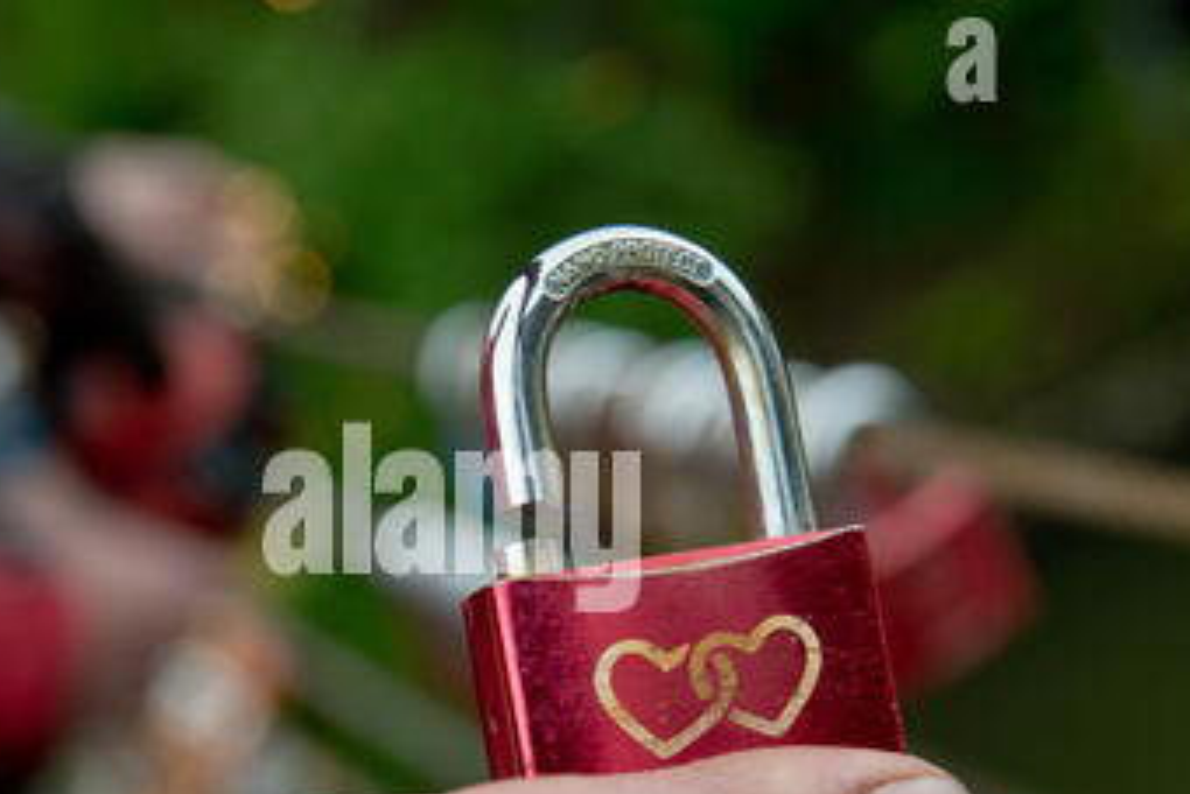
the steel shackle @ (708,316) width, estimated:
30 mm
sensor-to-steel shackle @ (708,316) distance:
240 mm
